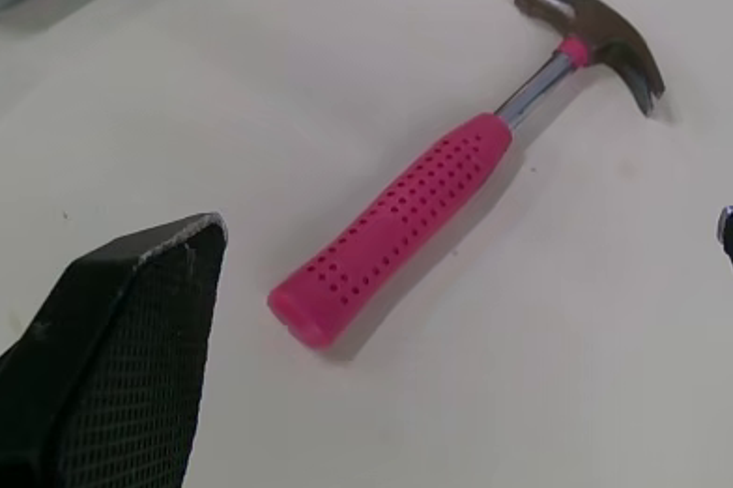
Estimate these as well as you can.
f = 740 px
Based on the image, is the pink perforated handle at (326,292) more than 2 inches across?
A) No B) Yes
A) No
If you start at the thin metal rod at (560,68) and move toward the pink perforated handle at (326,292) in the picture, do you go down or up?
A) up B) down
B) down
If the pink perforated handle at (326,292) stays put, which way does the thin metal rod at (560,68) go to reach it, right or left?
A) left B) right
A) left
